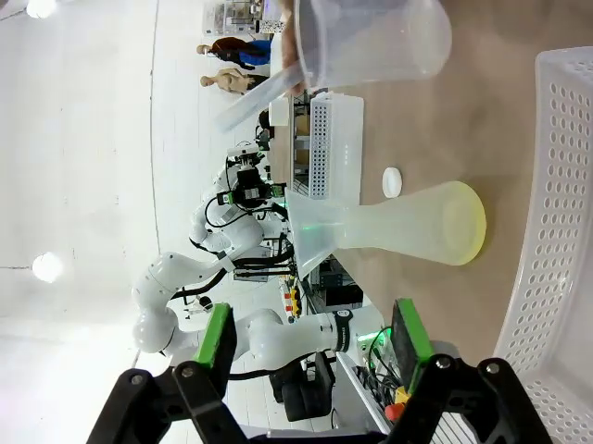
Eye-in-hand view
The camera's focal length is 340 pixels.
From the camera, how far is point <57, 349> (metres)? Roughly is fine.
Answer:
3.15 metres
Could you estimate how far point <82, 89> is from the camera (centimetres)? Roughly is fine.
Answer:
350 centimetres
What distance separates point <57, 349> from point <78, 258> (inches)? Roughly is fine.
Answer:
53 inches
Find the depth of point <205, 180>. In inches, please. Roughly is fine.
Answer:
166 inches
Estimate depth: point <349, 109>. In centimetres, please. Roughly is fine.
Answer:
68 centimetres
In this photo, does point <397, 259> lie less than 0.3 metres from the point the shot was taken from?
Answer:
no
